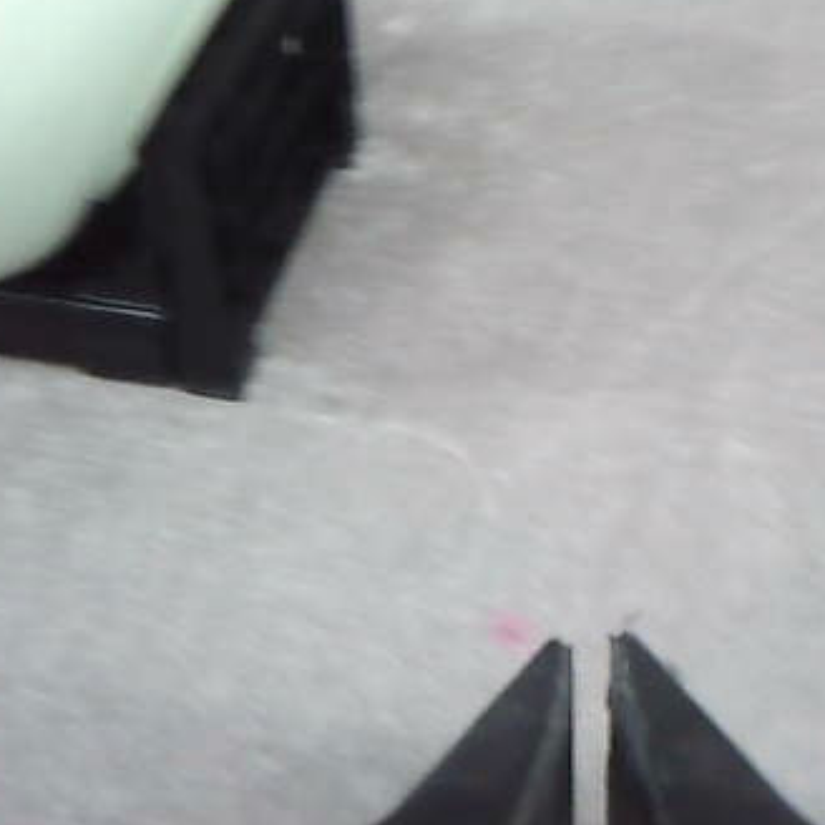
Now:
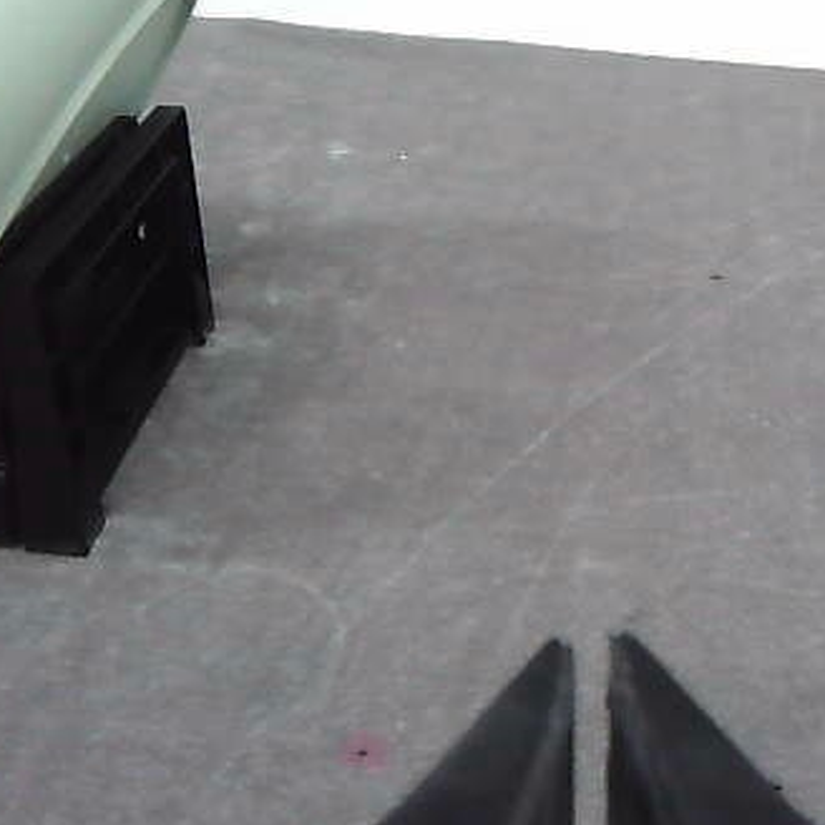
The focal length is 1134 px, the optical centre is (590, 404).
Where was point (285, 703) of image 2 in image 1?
[435, 575]
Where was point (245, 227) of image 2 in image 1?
[390, 25]
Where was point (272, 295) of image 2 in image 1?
[420, 110]
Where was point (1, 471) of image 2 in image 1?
[159, 313]
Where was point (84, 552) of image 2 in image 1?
[239, 396]
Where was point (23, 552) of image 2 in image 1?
[181, 392]
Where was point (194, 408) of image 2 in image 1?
[342, 240]
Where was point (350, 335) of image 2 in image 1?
[499, 163]
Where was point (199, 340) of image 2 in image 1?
[345, 162]
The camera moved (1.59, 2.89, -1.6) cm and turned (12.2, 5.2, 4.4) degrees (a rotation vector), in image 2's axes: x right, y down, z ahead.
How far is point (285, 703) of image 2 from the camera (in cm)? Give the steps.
Same point in image 1: (435, 575)
Lens distortion: small
Corrected for the turn = (435, 575) rotated by (-12.2, -5.2, -4.4) degrees = (340, 856)
Disparity in y = 856 - 703 = 153 px
Pixels from centre = 856 - 404 = 452 px
Depth = (focal length * move down - pixels from centre * move ahead) / disparity = (1134 * 2.89 - 452 * (-1.6)) / 153 = (3277.26 - (-723.2)) / 153 = 4000.46 / 153 = 26.1 cm
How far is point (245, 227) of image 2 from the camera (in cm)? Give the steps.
Same point in image 1: (390, 25)
Lens distortion: small
Corrected for the turn = (390, 25) rotated by (-12.2, -5.2, -4.4) degrees = (274, 294)
Disparity in y = 294 - 227 = 67 px
Pixels from centre = 294 - 404 = -110 px
Depth = (focal length * move down - pixels from centre * move ahead) / disparity = (1134 * 2.89 - (-110) * (-1.6)) / 67 = (3277.26 - 176) / 67 = 3101.26 / 67 = 46.3 cm
